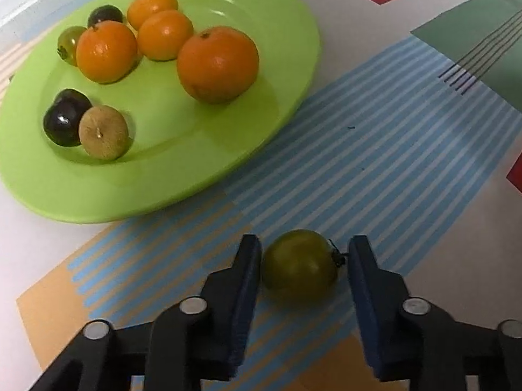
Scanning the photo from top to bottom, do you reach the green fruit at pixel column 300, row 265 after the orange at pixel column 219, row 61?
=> yes
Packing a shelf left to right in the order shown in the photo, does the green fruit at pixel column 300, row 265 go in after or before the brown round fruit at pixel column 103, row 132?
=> after
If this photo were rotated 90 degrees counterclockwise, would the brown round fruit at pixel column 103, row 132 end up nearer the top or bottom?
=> bottom
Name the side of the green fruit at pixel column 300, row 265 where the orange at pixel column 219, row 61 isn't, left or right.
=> right
